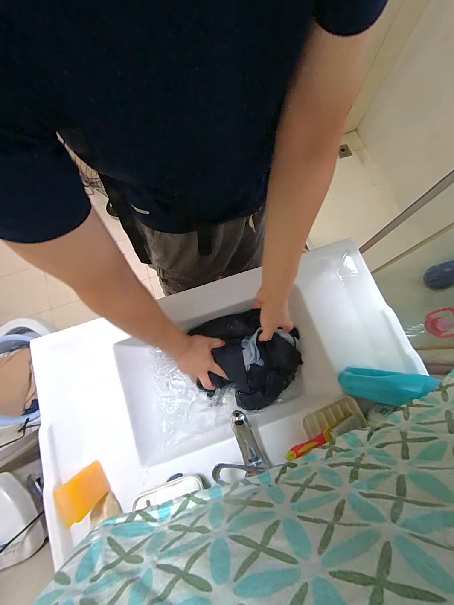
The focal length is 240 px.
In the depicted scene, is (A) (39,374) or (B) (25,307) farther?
(B) (25,307)

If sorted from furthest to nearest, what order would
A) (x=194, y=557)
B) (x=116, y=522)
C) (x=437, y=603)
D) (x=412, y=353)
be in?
(x=412, y=353) > (x=116, y=522) > (x=194, y=557) > (x=437, y=603)

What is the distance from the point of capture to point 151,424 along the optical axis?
57.9 cm

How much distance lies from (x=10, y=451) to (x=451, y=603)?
3.084 ft

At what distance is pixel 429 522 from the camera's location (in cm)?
14.9

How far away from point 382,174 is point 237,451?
1.86 meters

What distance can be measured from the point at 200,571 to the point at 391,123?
2139 mm

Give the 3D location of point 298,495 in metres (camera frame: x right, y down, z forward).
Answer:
(0.060, 0.162, 0.202)

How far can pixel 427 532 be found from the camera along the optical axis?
0.471ft

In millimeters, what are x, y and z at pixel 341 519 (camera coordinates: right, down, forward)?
(80, 151, 168)

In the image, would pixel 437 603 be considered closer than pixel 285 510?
Yes

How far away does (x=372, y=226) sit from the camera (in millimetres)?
1623

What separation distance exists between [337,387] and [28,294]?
6.599 feet

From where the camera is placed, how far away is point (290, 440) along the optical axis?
0.51m

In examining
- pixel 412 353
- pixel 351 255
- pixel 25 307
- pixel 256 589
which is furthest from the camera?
pixel 25 307

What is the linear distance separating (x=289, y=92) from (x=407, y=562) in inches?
15.77

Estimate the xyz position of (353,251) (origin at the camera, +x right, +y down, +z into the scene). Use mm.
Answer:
(316, -128, 601)

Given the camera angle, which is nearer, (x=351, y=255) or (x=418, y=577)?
(x=418, y=577)

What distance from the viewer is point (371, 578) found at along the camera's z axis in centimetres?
12.3

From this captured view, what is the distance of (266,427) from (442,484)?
1.311 ft

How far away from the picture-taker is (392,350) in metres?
0.54

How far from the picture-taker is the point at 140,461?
519 mm

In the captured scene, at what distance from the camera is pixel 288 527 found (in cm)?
17.3
